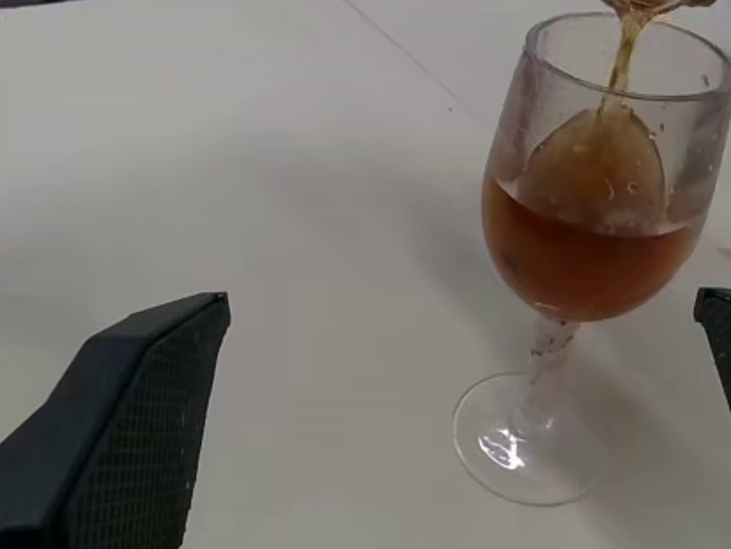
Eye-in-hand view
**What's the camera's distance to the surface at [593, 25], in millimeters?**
212 millimeters.

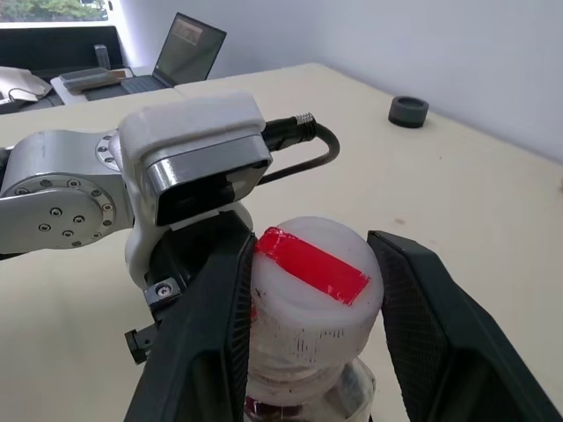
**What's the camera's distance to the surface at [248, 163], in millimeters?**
112 millimeters.

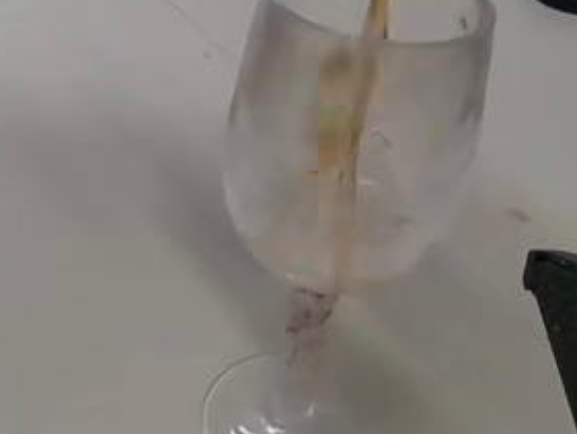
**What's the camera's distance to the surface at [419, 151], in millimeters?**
223 millimeters.

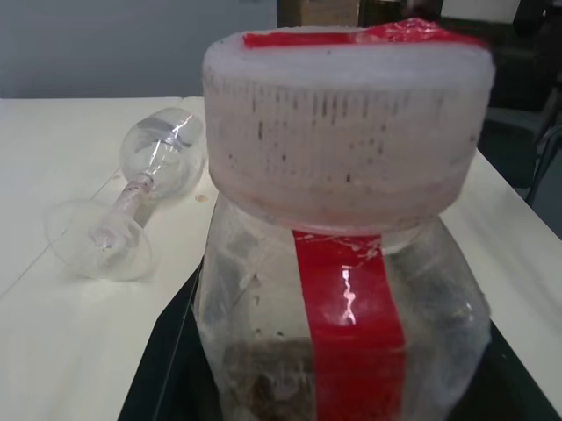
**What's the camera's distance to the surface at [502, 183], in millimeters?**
345 millimeters.

